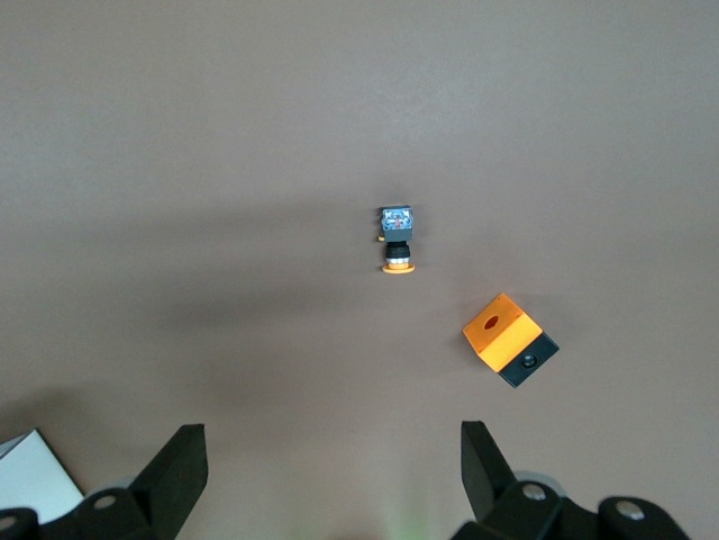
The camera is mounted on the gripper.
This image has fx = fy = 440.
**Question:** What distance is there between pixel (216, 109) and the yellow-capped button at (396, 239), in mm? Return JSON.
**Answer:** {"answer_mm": 249}

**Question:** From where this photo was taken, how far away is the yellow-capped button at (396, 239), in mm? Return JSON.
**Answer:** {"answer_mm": 502}

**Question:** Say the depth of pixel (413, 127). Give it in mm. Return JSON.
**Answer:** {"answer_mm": 497}

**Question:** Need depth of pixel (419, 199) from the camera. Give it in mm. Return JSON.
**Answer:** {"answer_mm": 519}

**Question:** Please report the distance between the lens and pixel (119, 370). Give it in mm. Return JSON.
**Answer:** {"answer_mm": 566}

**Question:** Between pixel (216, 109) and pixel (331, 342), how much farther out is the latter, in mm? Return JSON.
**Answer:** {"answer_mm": 82}

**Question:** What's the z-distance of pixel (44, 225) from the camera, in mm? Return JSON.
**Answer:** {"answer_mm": 512}

